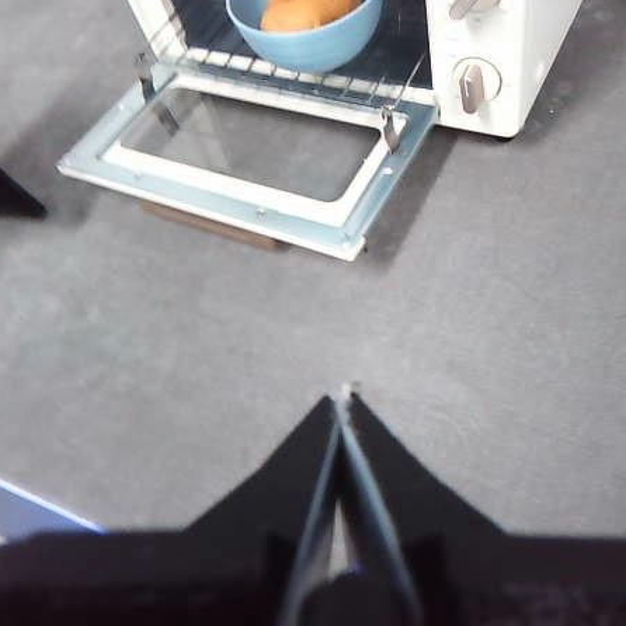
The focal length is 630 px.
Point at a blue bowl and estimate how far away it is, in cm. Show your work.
Location: (316, 51)
Edge pixels: (228, 12), (381, 12)
Apparent size = 381 − 228 = 153 px
Real size ≈ 11.3 cm
Depth = focal length × real size ÷ apparent size = 630 × 11.3 ÷ 153 = 46.5 cm
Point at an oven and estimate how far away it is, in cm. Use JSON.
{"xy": [223, 135], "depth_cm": 60.8}
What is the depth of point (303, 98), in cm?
55.6
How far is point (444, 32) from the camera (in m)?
0.447
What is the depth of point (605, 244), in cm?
46.4
